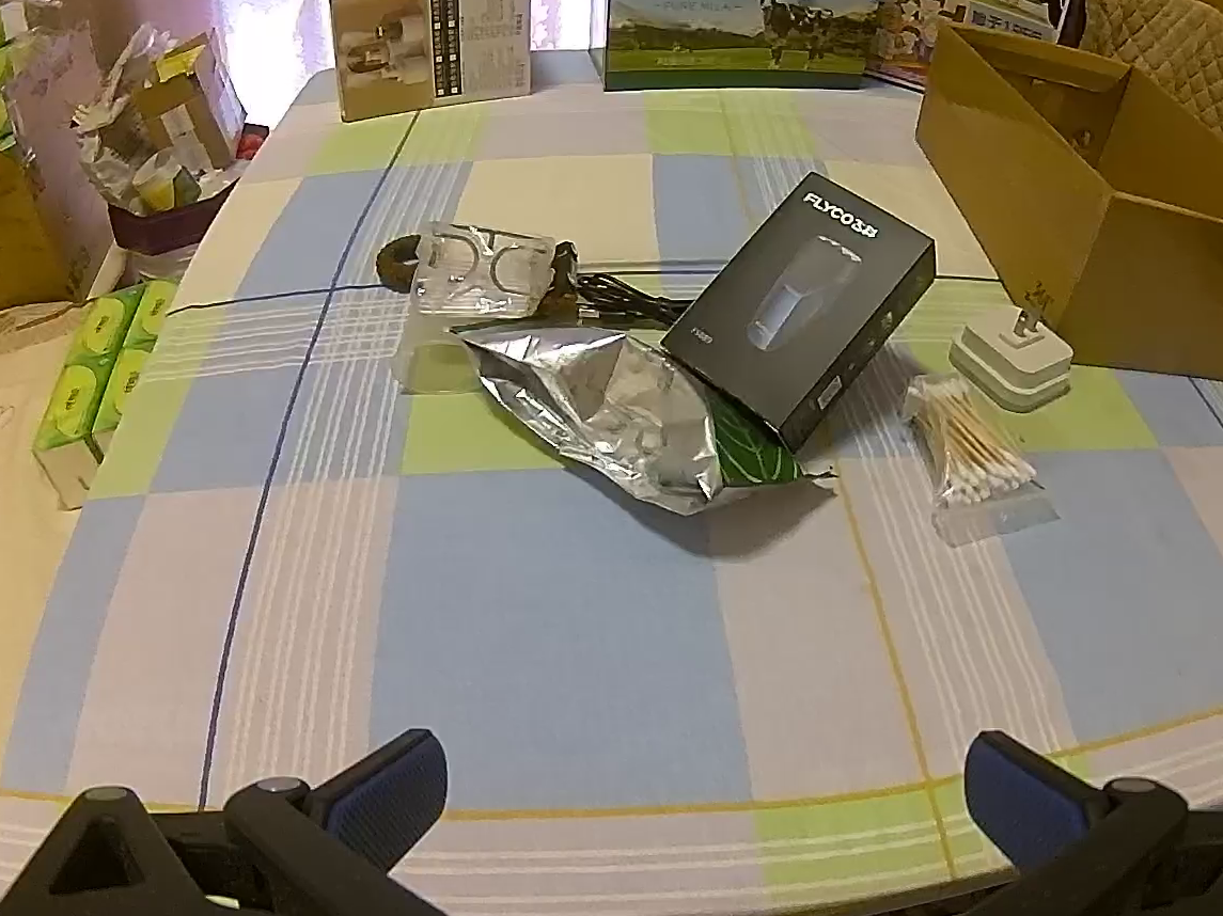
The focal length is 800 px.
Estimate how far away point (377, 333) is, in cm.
44.8
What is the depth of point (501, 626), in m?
0.333
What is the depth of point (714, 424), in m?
0.354
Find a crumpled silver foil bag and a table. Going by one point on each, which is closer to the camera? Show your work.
Crumpled silver foil bag: pixel (613, 422), depth ~ 36.9 cm
Table: pixel (538, 635), depth ~ 33.3 cm
Compare the depths: 33.3 < 36.9
Answer: table
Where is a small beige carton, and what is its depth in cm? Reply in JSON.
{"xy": [432, 37], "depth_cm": 58.5}
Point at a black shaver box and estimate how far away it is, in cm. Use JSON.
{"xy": [801, 315], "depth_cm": 37.4}
